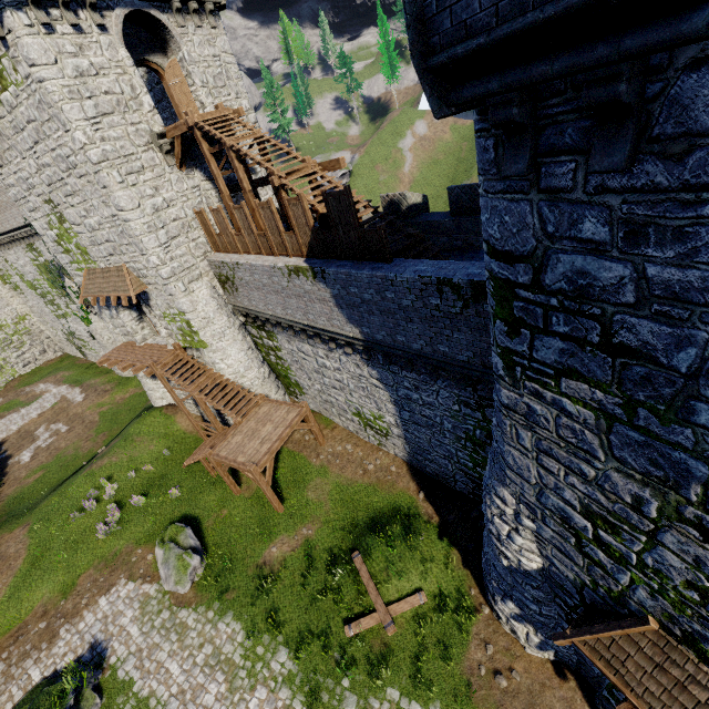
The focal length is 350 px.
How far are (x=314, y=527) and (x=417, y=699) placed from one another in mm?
6882

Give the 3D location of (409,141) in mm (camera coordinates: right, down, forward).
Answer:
(10306, -40079, 66625)

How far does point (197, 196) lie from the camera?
686 inches

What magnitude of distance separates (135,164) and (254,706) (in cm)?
2048

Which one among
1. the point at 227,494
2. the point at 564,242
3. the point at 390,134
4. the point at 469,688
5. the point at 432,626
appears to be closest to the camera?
the point at 564,242

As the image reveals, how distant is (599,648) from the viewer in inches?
266

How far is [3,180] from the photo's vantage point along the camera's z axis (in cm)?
1806

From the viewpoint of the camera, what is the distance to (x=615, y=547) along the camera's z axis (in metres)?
6.09

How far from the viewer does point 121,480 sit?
2092 cm

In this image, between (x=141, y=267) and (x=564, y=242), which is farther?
(x=141, y=267)

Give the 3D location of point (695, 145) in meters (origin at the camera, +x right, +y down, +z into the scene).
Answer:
(2.76, -1.69, 2.87)

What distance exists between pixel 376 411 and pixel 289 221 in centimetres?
873

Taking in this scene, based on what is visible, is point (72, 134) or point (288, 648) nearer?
point (288, 648)

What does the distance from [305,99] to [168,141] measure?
3000 inches

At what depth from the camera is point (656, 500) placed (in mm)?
4891

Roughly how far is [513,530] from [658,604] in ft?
10.3

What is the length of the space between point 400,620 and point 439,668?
1668mm

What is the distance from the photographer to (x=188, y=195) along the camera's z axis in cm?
1703

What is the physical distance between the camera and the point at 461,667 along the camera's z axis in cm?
1070

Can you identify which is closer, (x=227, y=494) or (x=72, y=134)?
(x=72, y=134)

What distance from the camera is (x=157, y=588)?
609 inches

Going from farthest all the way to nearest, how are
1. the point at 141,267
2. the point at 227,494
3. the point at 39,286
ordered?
the point at 39,286 > the point at 227,494 > the point at 141,267

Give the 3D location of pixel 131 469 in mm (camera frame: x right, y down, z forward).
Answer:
(-13548, 6959, 21516)
